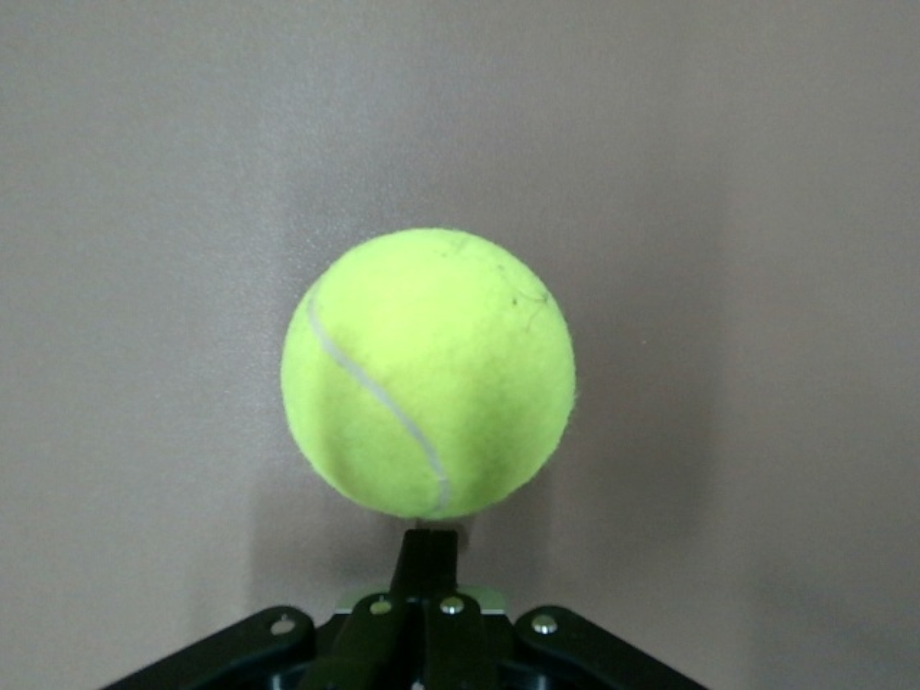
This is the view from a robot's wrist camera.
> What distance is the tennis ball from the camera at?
About 10.5 centimetres
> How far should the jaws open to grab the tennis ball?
About 6.2 centimetres
